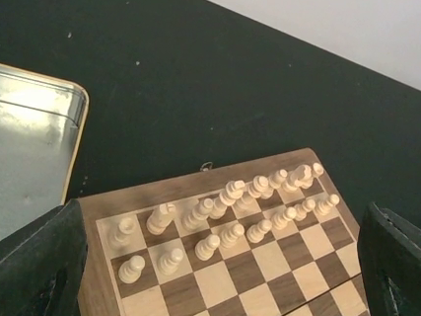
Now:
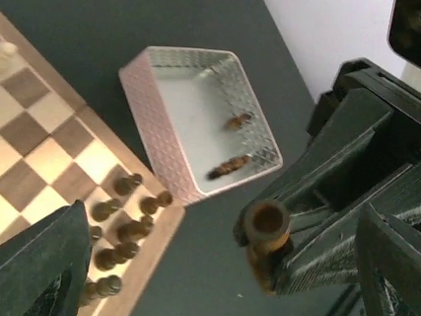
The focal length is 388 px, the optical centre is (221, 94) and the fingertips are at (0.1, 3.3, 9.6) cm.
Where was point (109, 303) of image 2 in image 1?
out of view
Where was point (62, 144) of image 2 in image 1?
[359, 291]
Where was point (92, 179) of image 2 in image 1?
out of view
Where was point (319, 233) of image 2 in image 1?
out of view
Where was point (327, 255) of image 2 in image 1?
out of view
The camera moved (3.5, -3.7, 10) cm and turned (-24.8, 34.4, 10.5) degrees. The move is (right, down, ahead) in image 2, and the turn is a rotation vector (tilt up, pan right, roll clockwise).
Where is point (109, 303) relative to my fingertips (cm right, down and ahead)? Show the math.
Same point in image 1: out of view, so can't triangulate
Depth by eye ~ 29.3 cm
Right of the camera ~ -8.5 cm
Down from the camera ~ 16.0 cm
Offset = (right, down, depth) - fingertips = (-8.5, 16.0, 29.3) - (0.1, 3.3, 9.6) = (-8.6, 12.7, 19.7) cm
Between the fingers? no
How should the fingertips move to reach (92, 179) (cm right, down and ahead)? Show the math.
Same point in image 1: out of view, so can't triangulate
Depth by eye ~ 32.9 cm
Right of the camera = (x - centre x) * depth / focal length = (92 - 221) * 32.9 / 388 = -10.9 cm
Down from the camera = (y - centre y) * depth / focal length = (179 - 94) * 32.9 / 388 = 7.2 cm
Offset = (right, down, depth) - fingertips = (-10.9, 7.2, 32.9) - (0.1, 3.3, 9.6) = (-11.0, 3.9, 23.3) cm
Between the fingers? no
